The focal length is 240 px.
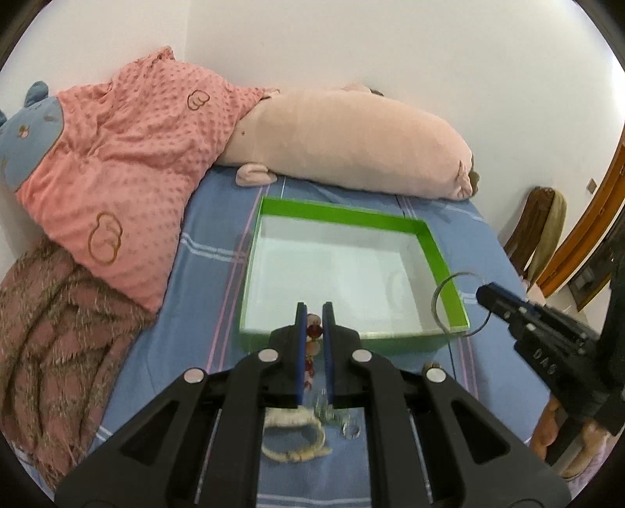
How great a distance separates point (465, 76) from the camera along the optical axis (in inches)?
20.02

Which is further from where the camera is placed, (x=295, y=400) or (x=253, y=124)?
(x=253, y=124)

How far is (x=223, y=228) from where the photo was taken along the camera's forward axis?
1.261 feet

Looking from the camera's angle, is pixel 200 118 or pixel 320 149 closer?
pixel 200 118

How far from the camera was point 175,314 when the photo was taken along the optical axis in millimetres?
263

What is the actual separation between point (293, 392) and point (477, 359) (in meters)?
0.375

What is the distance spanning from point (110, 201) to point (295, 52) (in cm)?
59.1

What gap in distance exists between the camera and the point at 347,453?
19.0cm

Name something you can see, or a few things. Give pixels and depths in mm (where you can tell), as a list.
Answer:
- plush pig (352, 141): 452 mm
- bangle (441, 293)
- cream bracelet (293, 438)
- pink quilt (129, 168): 254 mm
- green box (430, 250): 360 mm

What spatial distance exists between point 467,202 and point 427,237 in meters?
0.459

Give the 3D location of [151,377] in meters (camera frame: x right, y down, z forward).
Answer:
(-0.185, 0.148, 0.201)

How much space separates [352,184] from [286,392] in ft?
1.601

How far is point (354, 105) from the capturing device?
0.460 meters

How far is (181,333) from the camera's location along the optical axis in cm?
25.0

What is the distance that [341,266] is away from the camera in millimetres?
375

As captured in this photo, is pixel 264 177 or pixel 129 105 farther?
pixel 264 177

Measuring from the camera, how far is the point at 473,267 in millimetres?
445

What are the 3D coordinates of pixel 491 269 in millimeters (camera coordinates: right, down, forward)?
(428, 48, 457)
